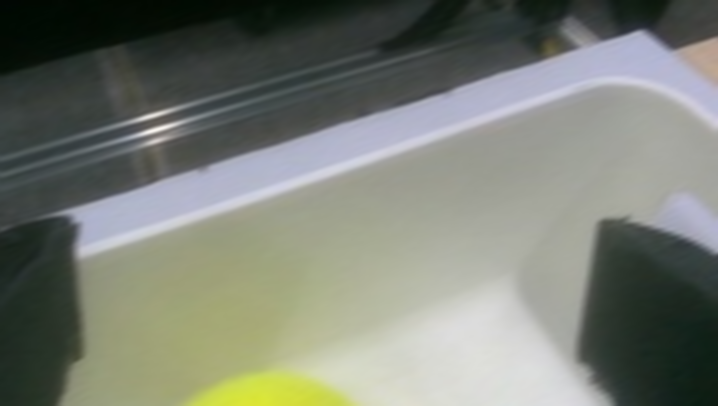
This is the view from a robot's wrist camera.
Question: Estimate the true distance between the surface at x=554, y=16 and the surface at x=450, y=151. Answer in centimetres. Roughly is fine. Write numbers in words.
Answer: one hundred thirty-seven centimetres

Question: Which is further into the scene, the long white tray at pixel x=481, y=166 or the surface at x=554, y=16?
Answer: the surface at x=554, y=16

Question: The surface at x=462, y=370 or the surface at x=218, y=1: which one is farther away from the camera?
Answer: the surface at x=218, y=1

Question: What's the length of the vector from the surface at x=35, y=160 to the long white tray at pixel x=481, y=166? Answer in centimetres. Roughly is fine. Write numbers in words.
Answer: one hundred twelve centimetres

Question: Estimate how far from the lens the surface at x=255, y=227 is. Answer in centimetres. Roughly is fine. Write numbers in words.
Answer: sixteen centimetres

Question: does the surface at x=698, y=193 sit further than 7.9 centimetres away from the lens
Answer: yes

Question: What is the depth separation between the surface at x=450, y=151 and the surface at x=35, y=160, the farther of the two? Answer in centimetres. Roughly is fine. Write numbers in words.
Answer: ninety-four centimetres

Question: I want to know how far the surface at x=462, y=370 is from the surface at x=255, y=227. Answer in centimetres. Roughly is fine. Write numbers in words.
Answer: eleven centimetres

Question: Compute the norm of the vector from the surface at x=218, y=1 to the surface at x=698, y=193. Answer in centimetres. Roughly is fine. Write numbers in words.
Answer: one hundred six centimetres

